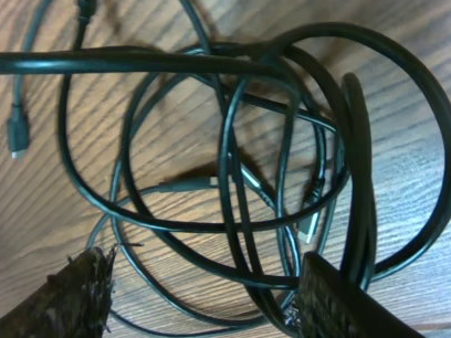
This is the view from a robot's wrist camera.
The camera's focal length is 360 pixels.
Question: How far does the arm still need to advance before the fingertips are even with the small plug at 18,123? (in centimeters) Leave out the unit.
Answer: 14.1

Question: Is the small plug at 18,123 left or right of the robot hand?
Answer: left

